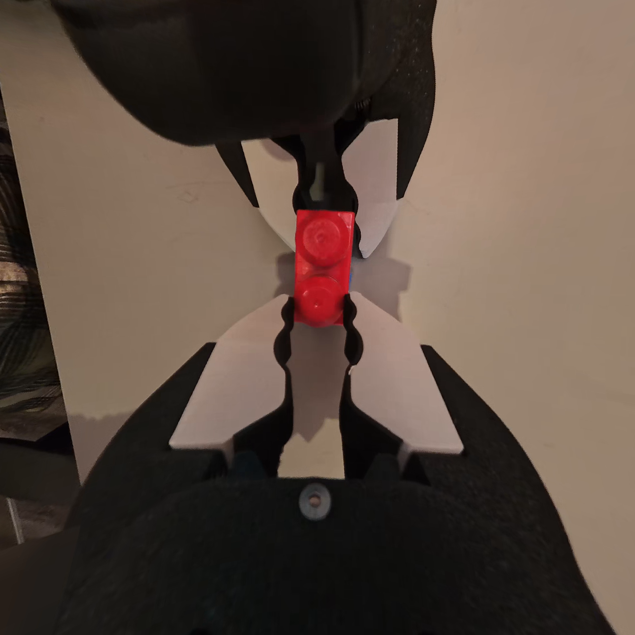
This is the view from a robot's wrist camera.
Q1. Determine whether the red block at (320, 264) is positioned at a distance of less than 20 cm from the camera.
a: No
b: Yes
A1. b

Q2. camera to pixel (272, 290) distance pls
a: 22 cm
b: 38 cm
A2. a

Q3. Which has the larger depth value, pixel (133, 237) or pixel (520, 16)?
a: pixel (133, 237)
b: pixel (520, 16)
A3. a

